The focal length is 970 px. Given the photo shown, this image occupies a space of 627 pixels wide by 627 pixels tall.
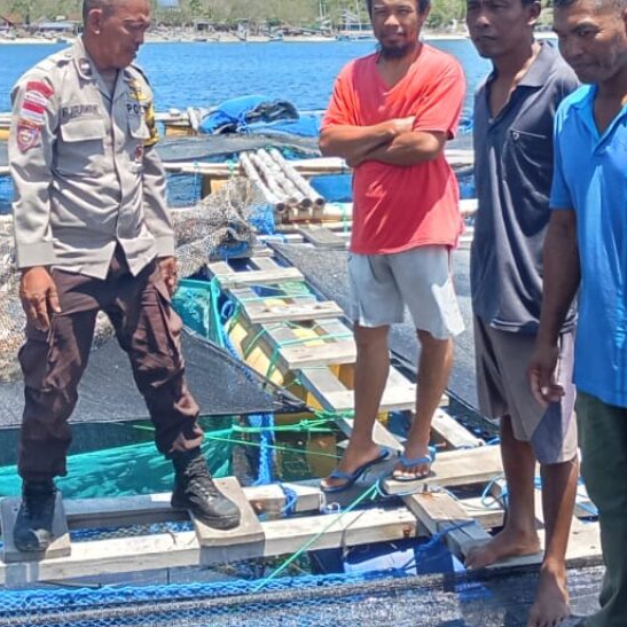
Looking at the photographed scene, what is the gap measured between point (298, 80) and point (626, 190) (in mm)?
53714

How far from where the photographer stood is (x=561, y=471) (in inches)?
115

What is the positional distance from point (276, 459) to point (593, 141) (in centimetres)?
315

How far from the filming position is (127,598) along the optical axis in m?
2.85

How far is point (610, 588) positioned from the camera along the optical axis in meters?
2.68

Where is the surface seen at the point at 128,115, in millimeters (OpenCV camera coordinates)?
(-595, -639, 3059)

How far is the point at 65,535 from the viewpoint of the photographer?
124 inches

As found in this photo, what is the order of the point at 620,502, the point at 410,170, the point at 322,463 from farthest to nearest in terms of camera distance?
1. the point at 322,463
2. the point at 410,170
3. the point at 620,502

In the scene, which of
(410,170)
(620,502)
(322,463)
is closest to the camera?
(620,502)

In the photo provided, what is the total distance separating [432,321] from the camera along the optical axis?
3.44 m

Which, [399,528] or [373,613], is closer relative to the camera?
[373,613]

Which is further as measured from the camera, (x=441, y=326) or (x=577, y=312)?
(x=441, y=326)

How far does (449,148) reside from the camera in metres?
14.1

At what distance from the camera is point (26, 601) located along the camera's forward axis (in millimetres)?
2792

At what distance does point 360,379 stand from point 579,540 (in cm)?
89

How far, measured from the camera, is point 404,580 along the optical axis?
2.98 metres

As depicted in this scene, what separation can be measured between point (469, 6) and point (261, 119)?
14523 millimetres

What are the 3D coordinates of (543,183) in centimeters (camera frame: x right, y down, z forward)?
(65, -37, 282)

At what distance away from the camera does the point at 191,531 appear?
10.9 ft

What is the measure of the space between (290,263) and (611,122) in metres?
4.30

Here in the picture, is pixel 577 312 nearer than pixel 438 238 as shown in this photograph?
Yes

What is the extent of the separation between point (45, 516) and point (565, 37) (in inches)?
84.2

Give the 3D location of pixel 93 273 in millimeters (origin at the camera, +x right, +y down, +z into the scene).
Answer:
(-688, -124, 2996)
